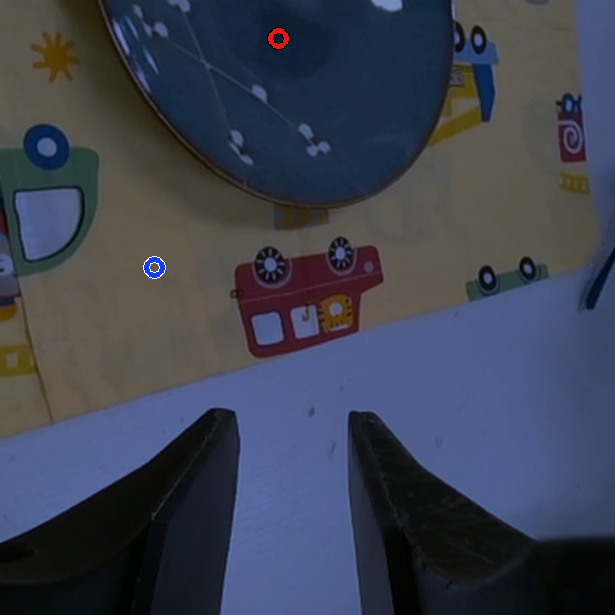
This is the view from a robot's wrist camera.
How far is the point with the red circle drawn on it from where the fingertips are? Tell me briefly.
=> approx 258 mm
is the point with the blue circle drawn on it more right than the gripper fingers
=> no
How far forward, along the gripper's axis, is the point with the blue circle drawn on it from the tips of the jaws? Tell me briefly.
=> 147 mm forward.
